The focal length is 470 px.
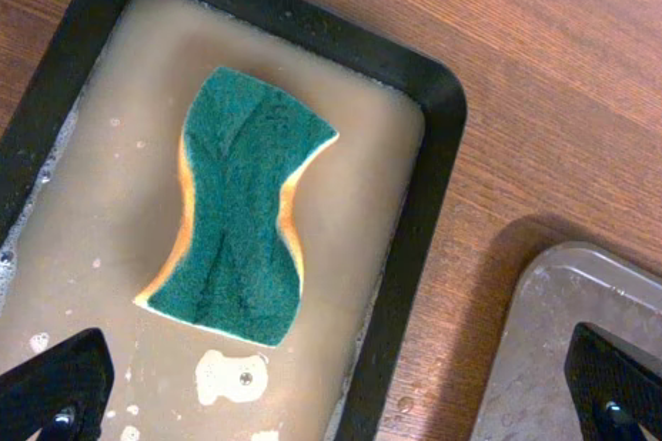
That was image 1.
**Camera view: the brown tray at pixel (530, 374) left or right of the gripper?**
right

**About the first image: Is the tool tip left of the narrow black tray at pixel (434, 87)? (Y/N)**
Y.

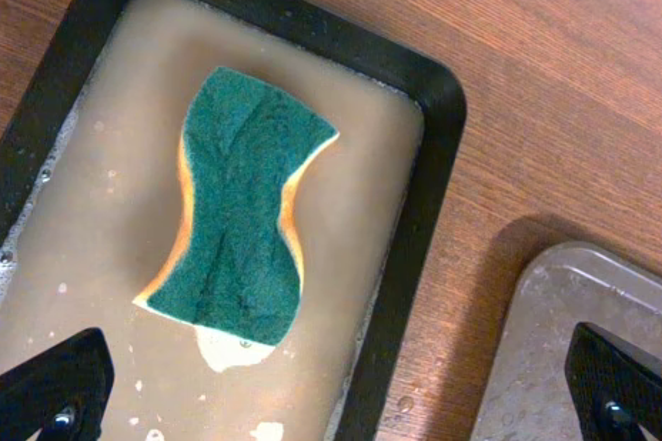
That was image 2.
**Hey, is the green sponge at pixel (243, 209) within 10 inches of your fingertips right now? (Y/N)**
Y.

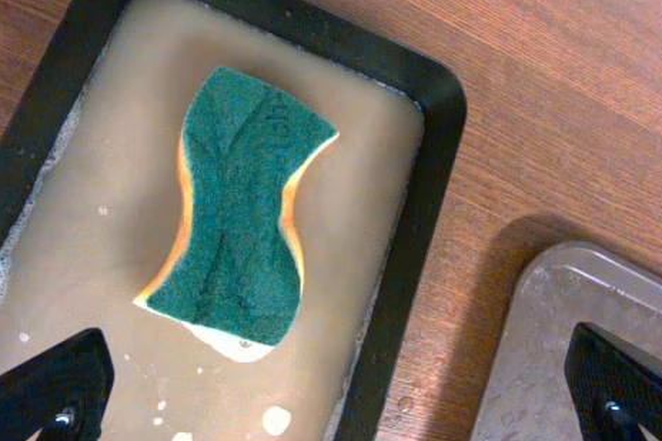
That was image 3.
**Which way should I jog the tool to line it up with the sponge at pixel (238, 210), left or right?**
left

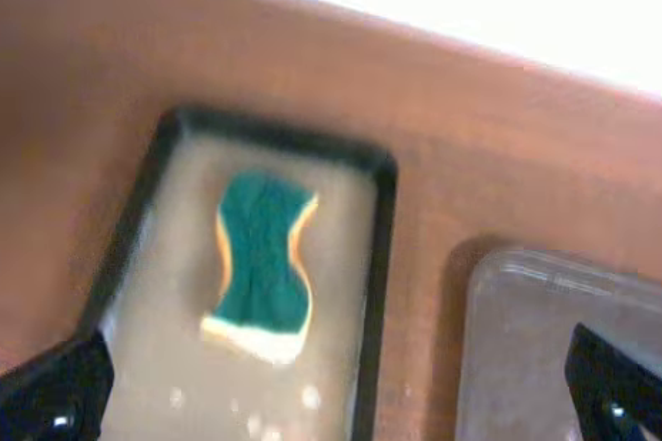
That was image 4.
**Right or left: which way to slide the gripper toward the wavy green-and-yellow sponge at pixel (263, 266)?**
left

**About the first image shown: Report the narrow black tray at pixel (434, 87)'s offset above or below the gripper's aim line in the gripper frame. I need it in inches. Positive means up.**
0.4

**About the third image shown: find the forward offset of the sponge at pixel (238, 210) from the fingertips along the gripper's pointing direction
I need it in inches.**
4.5

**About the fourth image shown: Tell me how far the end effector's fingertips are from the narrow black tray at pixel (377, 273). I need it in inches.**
10.3

